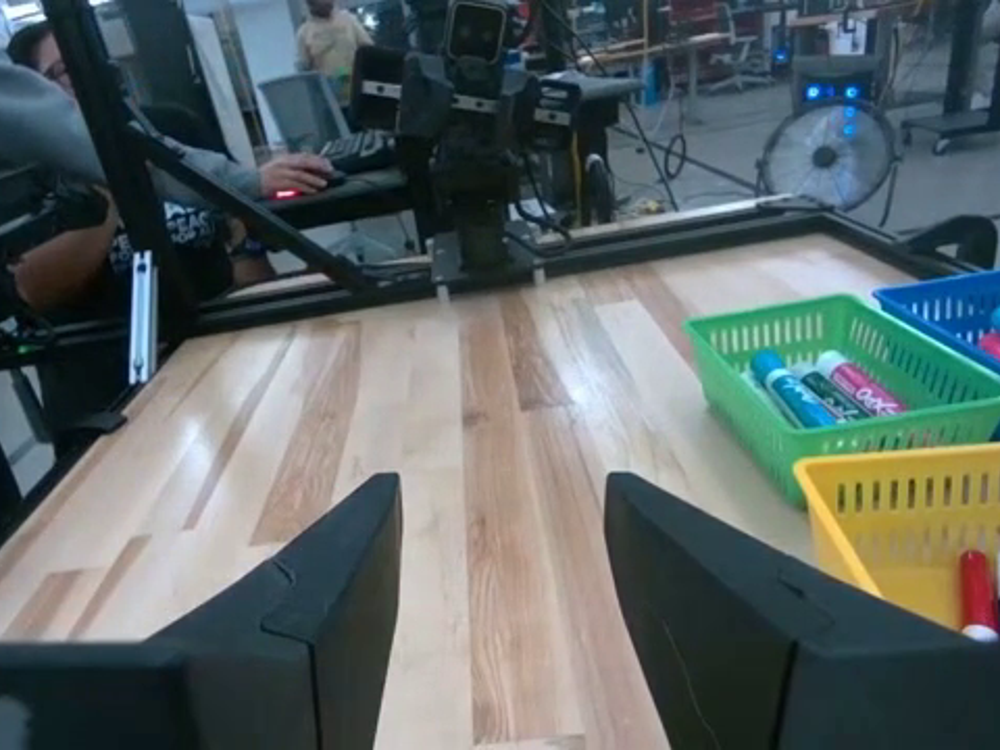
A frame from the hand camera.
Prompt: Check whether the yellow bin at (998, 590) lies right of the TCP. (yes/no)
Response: Yes.

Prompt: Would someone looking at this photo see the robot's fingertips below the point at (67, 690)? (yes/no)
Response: No.

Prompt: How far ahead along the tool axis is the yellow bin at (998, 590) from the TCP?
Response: About 12.8 centimeters.

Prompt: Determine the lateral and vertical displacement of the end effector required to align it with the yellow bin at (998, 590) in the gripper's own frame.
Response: Right 21.5 centimeters and down 11.9 centimeters.

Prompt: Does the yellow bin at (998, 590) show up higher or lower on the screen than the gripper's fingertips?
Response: Lower.

